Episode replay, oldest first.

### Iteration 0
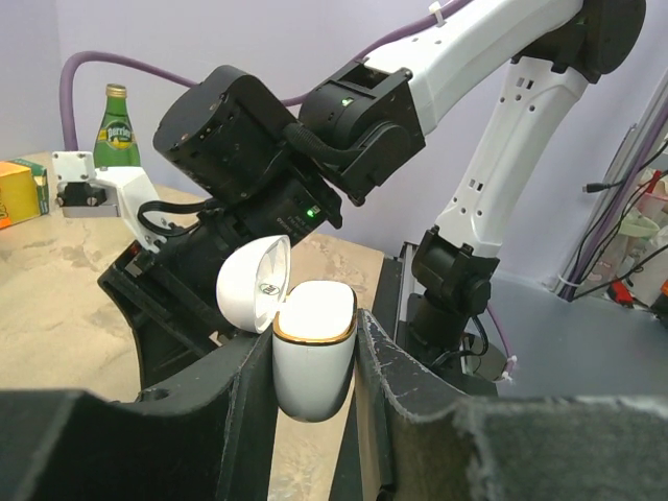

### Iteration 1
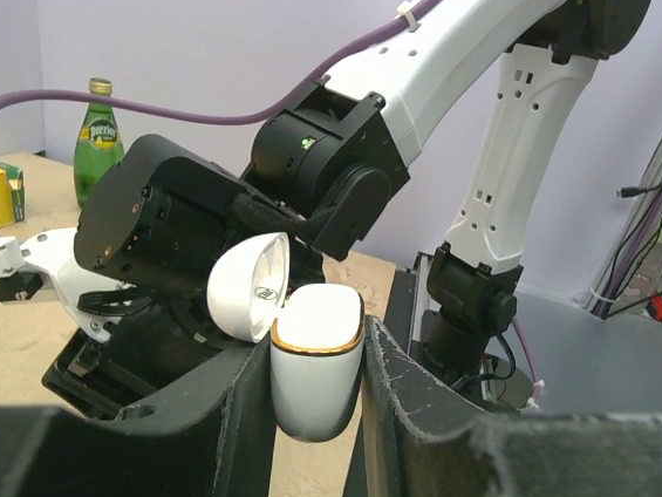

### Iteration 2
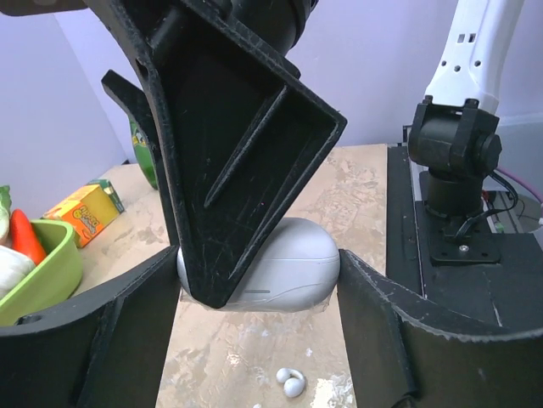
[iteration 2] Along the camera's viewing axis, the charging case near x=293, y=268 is 12.7 cm out.
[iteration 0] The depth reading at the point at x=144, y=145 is 80.7 cm.
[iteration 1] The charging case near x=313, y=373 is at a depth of 10.3 cm.
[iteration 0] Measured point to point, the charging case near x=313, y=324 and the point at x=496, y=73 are 65.9 cm apart.
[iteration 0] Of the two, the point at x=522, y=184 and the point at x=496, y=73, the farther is the point at x=496, y=73.
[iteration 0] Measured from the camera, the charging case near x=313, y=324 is 11.0 cm away.
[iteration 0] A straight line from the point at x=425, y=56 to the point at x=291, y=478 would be 33.6 cm long.
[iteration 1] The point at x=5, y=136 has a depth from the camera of 79.3 cm.
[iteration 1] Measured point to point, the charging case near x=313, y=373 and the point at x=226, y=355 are 2.0 cm apart.
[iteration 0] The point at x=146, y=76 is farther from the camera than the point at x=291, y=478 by 42.3 cm.
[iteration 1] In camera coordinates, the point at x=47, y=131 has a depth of 87.1 cm.
